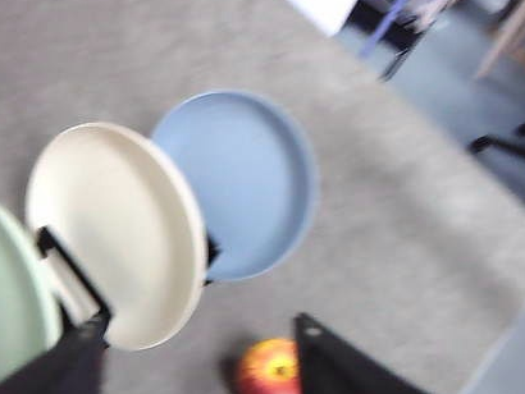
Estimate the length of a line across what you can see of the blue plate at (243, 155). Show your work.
Physical size ≈ 18.9 cm
Edges: (211, 92), (279, 261)
Size in the image = √((279 - 211)² + (261 - 92)²) = 182 px
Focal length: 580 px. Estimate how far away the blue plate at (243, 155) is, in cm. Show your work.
Distance from the camera = focal length × physical size / size in the image = 580 × 18.9 / 182 = 60.2 cm
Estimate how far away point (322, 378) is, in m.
0.110
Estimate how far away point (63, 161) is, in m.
0.526
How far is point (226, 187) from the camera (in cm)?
61.4
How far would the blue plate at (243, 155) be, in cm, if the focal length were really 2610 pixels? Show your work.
Distance from the camera = focal length × physical size / size in the image = 2610 × 18.9 / 182 = 271.0 cm
